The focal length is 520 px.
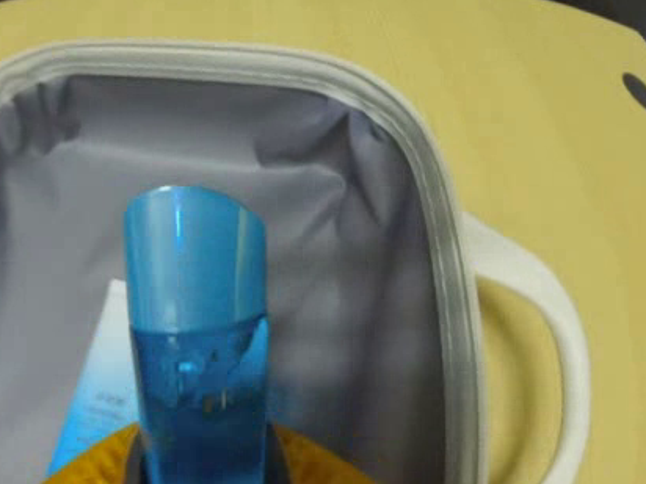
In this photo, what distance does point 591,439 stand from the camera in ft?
0.751

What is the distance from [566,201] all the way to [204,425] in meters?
0.297

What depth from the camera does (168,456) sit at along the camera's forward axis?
104 millimetres

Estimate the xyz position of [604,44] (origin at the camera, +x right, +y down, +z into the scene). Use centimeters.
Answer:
(32.2, -22.6, 43.1)

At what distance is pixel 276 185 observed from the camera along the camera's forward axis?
0.835ft

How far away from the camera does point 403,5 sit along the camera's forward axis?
0.421 meters

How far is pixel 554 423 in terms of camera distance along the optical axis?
23.4 centimetres

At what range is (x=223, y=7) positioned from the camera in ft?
1.300

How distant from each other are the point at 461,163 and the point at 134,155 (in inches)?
8.27

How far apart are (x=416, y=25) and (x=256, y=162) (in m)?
0.259

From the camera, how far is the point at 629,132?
1.178ft

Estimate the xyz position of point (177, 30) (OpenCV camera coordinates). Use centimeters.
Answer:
(-11.8, -20.7, 37.4)

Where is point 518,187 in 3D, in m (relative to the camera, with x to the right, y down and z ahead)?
(0.134, -0.039, 0.315)

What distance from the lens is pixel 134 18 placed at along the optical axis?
1.237ft

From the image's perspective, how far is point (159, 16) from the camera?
38.1cm
